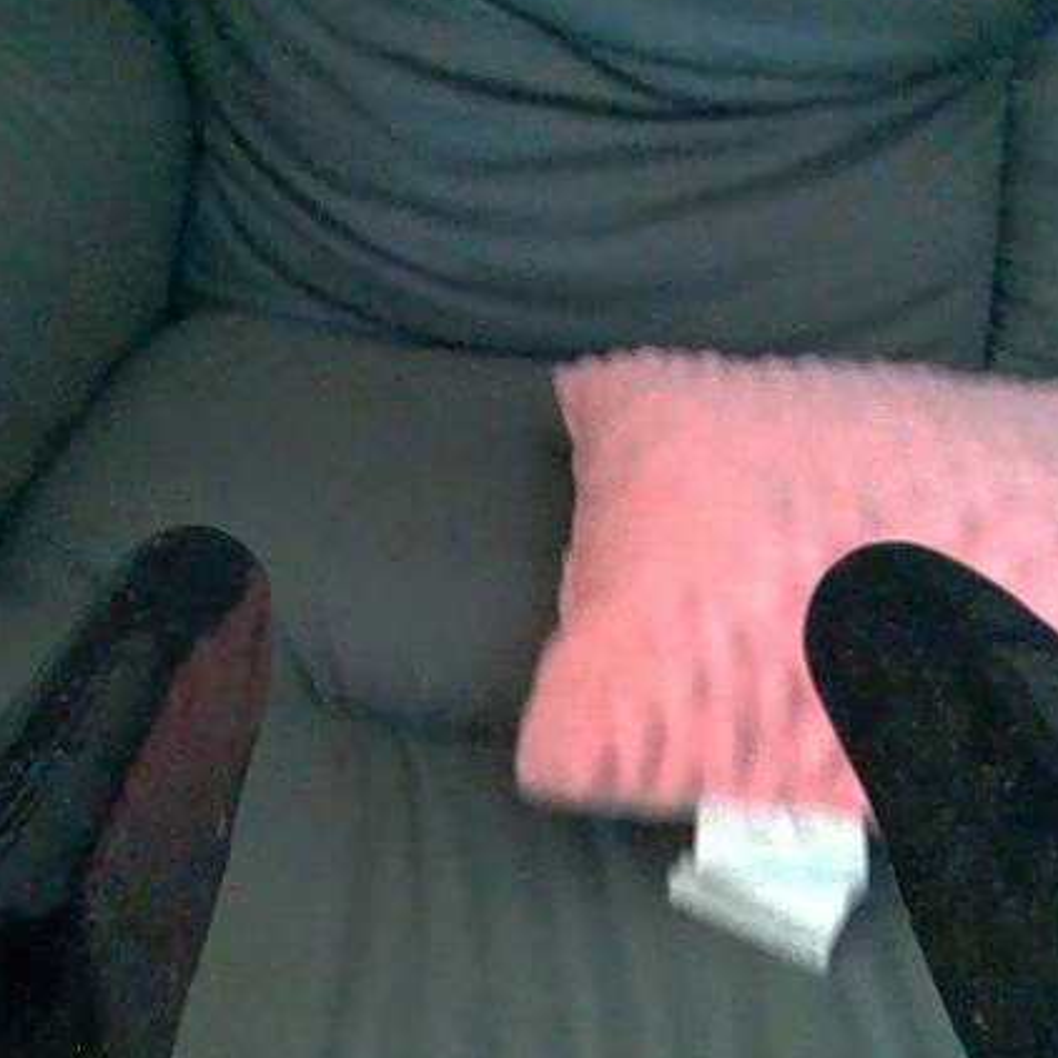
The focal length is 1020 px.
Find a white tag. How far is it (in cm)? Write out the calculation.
Position in the image: (765, 873)
Edge pixels: (744, 938), (796, 815)
Size in pixels = √((796 − 744)² + (938 − 815)²) = 134 px
Physical size ≈ 4.0 cm
Distance from the camera = focal length × physical size / size in pixels = 1020 × 4.0 / 134 = 30.4 cm
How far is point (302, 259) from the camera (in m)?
0.556
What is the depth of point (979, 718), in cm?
7.4
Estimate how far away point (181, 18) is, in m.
0.567
